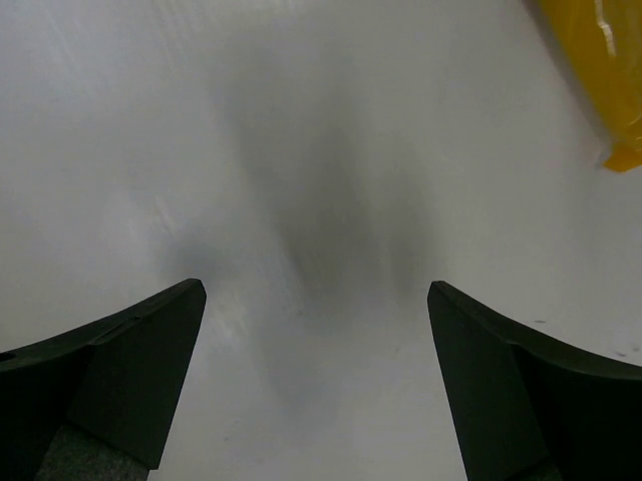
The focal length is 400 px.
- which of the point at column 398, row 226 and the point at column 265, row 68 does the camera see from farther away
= point at column 398, row 226
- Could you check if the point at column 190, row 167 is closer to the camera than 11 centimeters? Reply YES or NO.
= NO
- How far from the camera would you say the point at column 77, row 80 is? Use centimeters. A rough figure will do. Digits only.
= 17
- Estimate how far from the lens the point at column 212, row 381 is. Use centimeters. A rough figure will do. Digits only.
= 26
